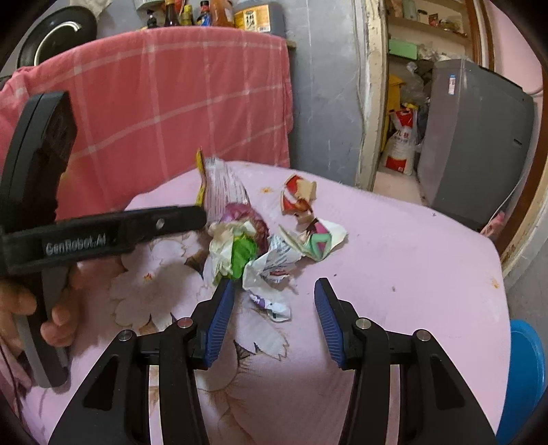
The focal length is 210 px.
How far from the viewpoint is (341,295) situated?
0.13 m

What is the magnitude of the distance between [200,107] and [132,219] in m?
0.28

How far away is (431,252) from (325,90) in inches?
21.07

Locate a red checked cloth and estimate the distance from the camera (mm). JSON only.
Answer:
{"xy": [178, 99], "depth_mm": 245}

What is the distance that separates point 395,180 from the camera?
1.18 meters

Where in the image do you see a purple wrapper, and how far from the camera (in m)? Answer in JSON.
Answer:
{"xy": [245, 215], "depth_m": 0.147}

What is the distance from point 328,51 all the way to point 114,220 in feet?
2.03

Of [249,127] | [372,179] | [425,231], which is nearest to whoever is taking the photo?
[425,231]

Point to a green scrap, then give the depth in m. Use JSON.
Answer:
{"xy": [244, 253], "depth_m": 0.128}

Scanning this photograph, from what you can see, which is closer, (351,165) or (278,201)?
(278,201)

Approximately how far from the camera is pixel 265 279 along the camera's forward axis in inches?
5.20

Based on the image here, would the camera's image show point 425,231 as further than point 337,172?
No

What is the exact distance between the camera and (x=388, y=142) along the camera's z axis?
1.22 metres

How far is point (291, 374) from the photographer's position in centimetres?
9.0

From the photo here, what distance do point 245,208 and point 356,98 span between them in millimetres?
526

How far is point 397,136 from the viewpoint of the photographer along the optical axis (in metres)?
1.14

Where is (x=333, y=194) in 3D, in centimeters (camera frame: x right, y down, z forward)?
(7.0, -3.8, 22.8)

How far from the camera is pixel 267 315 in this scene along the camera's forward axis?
0.396ft

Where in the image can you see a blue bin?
(527, 369)

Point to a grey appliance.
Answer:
[476,136]

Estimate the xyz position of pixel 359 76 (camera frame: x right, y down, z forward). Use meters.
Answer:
(0.234, -0.407, 0.419)

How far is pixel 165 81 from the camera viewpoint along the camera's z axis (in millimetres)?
211
